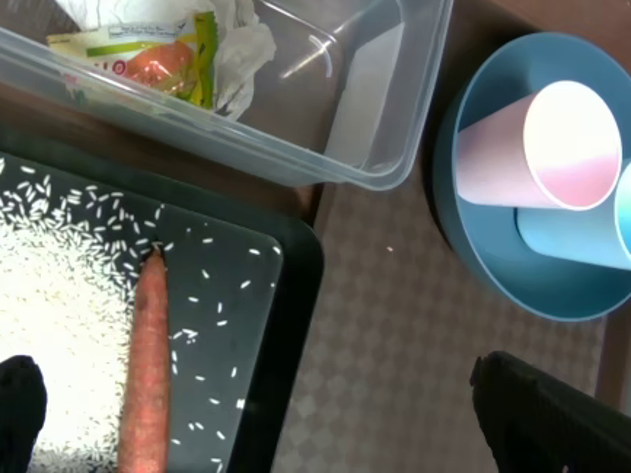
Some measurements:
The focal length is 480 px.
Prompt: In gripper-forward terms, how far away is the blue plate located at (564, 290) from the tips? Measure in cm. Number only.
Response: 21.4

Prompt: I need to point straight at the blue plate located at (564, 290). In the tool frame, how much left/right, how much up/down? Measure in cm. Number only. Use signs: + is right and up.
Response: (22.7, -13.1)

